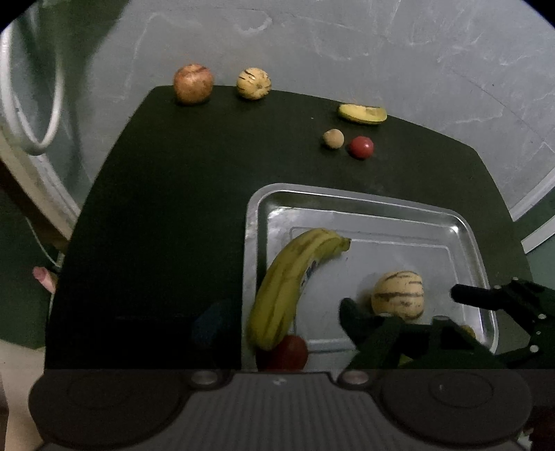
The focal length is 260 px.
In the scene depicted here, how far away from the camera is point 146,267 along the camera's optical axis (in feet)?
0.66

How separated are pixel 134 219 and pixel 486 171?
25.64 inches

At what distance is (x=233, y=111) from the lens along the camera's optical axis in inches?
13.11

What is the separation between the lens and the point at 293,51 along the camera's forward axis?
32.8cm

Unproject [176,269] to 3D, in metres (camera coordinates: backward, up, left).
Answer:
(-0.207, -0.027, 0.087)

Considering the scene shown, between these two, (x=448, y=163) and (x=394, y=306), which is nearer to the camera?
(x=394, y=306)

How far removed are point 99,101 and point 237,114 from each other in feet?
1.01

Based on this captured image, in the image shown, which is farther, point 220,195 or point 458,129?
point 458,129

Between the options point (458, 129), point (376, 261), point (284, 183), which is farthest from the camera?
point (458, 129)

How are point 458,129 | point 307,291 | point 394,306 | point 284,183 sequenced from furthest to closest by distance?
point 458,129 → point 284,183 → point 307,291 → point 394,306

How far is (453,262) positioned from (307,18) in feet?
1.30

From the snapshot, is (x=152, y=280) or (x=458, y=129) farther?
(x=458, y=129)

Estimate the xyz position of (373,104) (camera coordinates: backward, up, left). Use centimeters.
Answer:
(-41.0, 24.8, -17.7)

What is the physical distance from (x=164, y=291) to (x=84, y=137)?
1.596ft

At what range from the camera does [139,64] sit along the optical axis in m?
0.32

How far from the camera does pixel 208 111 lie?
325mm

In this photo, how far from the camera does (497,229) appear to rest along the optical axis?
1.080ft

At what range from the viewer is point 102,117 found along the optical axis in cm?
39.0

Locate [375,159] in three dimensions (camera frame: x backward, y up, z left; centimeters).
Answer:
(-33.5, 11.1, -13.7)

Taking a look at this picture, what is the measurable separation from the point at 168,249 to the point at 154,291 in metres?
0.04

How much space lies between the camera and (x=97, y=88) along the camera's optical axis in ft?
1.09

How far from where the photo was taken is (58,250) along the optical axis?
64.5 centimetres

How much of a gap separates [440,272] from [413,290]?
0.11 metres
